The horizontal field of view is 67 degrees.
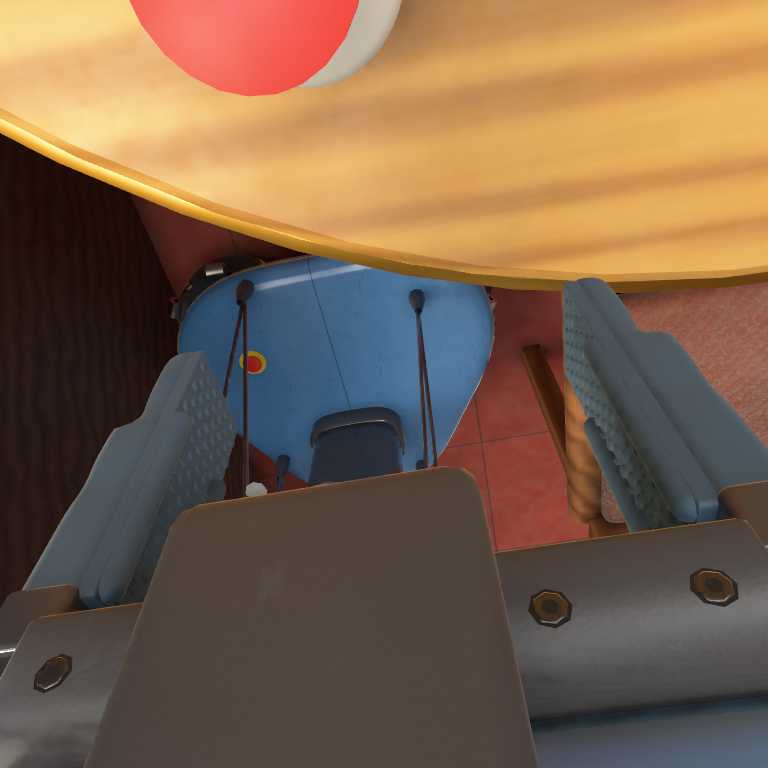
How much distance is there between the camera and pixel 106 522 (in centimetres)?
10.6

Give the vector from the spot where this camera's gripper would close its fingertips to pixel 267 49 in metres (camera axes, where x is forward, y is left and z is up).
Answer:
(-0.049, 0.023, 0.057)

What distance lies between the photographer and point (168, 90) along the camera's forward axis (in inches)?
11.68

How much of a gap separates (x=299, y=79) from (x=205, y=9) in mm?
20

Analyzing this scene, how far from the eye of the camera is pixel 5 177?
0.78 meters

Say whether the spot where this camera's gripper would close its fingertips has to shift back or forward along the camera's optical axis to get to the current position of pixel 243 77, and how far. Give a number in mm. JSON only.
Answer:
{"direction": "back", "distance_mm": 46}

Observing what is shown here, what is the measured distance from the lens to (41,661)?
0.240 ft

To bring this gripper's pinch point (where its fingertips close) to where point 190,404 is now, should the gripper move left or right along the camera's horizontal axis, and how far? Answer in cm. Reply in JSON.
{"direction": "left", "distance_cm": 4.8}

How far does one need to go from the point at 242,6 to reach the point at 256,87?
0.01 m

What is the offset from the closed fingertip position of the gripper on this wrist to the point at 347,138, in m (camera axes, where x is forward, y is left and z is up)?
(0.153, 0.021, 0.126)

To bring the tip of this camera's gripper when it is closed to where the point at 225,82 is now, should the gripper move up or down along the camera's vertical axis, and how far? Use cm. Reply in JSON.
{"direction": "up", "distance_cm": 5.3}

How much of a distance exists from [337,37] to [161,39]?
3.3 centimetres

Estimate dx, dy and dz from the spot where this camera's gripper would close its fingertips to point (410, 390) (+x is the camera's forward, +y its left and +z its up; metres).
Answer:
(0.906, -0.048, -0.018)

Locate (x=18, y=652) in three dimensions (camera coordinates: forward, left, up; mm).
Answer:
(75, 48, -35)

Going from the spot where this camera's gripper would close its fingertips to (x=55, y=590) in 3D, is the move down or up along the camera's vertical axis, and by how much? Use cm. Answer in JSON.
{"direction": "down", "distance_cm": 4.0}

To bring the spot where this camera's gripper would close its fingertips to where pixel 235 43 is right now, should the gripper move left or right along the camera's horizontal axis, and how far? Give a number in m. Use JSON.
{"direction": "left", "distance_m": 0.029}

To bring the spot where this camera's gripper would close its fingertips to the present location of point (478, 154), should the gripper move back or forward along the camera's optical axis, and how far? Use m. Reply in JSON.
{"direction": "forward", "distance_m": 0.158}

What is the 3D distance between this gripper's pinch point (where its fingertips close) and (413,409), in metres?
0.94

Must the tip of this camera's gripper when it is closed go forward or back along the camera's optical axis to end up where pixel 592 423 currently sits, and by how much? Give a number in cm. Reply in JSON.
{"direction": "back", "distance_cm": 2.4}

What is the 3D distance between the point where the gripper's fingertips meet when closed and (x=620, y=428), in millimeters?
64
